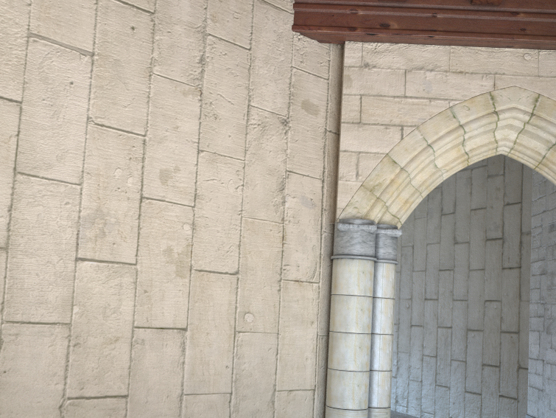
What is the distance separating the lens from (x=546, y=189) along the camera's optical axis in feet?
20.7

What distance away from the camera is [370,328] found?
406 centimetres

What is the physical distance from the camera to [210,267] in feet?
12.0

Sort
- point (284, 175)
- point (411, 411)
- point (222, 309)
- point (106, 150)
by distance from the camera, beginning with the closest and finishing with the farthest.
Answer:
1. point (106, 150)
2. point (222, 309)
3. point (284, 175)
4. point (411, 411)

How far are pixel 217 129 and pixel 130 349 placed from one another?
1.33 m

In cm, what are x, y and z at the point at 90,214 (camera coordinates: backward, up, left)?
(-323, -3, 93)

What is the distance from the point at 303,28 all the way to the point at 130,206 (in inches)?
66.3

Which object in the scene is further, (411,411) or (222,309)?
(411,411)

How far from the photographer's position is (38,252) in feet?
9.99

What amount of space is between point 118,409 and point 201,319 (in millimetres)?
656

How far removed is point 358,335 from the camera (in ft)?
13.0

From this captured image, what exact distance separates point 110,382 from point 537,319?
4.54m

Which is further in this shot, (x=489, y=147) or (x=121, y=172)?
(x=489, y=147)

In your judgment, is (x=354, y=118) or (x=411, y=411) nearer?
(x=354, y=118)

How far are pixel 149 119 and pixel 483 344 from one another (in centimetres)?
494

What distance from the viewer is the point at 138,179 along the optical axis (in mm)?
3418

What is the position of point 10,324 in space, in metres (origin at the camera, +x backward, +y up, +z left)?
(-2.93, -0.52, 1.21)

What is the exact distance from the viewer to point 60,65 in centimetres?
320

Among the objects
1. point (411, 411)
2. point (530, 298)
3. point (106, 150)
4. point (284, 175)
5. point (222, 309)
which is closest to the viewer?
point (106, 150)

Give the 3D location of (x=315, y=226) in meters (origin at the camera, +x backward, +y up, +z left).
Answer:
(-4.21, -0.12, -0.24)

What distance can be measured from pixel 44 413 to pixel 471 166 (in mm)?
5804

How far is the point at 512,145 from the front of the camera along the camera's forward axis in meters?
4.36

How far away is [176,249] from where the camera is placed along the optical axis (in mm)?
3526
